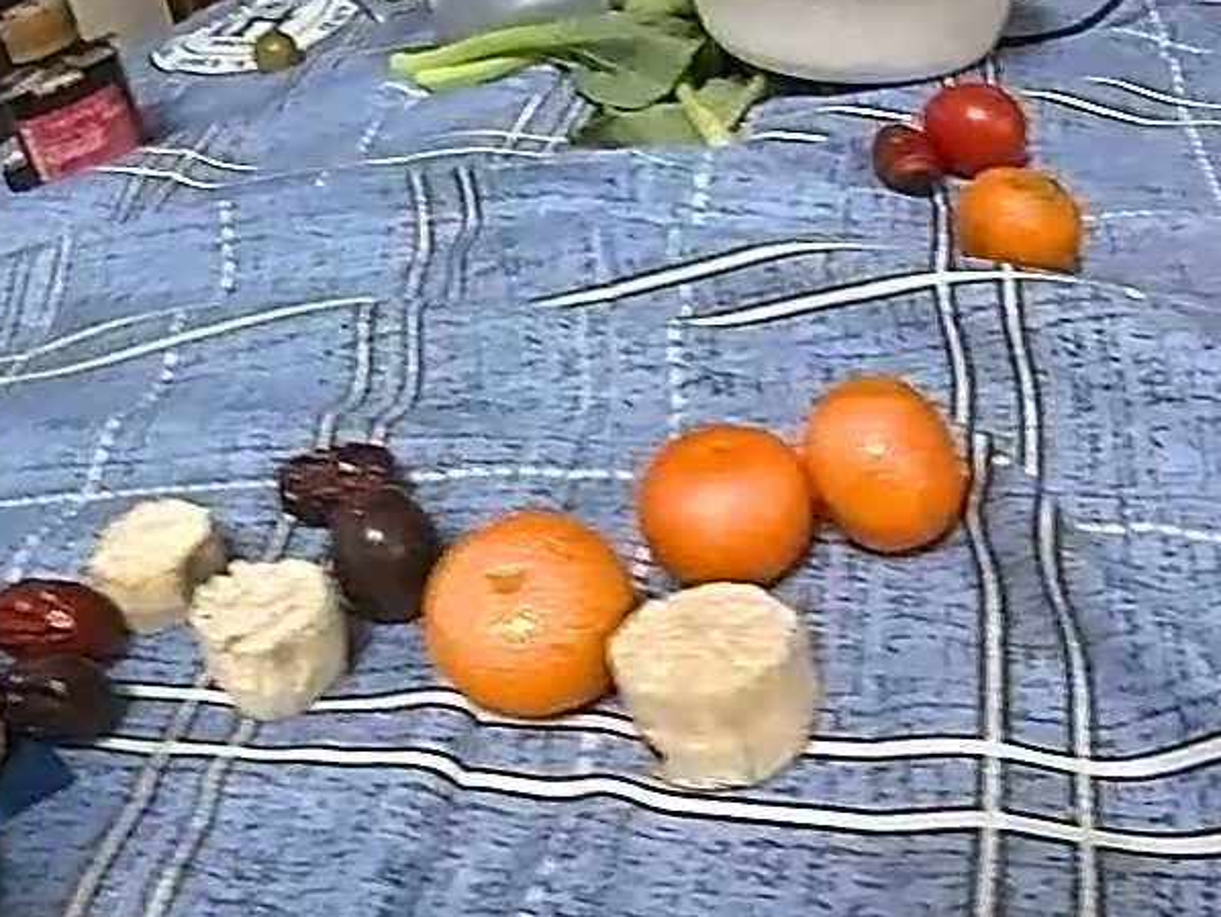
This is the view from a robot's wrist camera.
- Seen from the camera, does reaching the orange fruit @ column 529, row 601 from its left put the hand between the wrinkled dark fruit @ column 41, row 611 and the orange fruit @ column 529, row 601?
1) no 2) yes
- 2
- Suppose someone exchanges the positions of the wrinkled dark fruit @ column 41, row 611 and the orange fruit @ column 529, row 601; where would the orange fruit @ column 529, row 601 sit relative to the wrinkled dark fruit @ column 41, row 611 in the photo, left or right?
1) left 2) right
- 1
